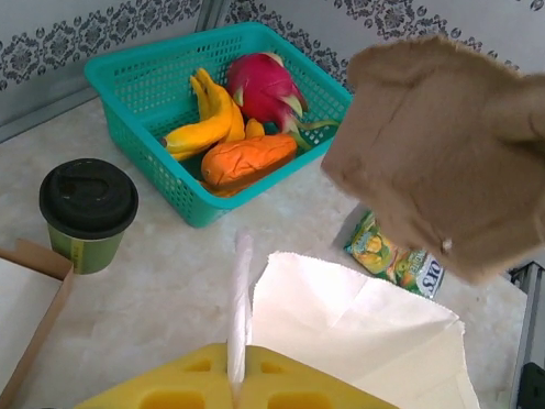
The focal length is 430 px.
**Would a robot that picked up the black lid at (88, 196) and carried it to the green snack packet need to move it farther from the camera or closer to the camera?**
Farther.

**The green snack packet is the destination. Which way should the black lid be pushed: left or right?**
Right.

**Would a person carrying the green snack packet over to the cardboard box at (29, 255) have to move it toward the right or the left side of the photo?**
Left.

